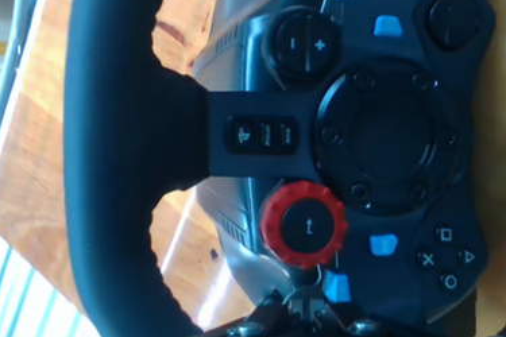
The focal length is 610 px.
0.02 m: is the red knob wider than that? Return a boolean.
Answer: True
Compute the depth of the red knob in camera coordinates. Report lengths in metres. Answer in a sentence.
Answer: The camera is 0.253 m from the red knob.
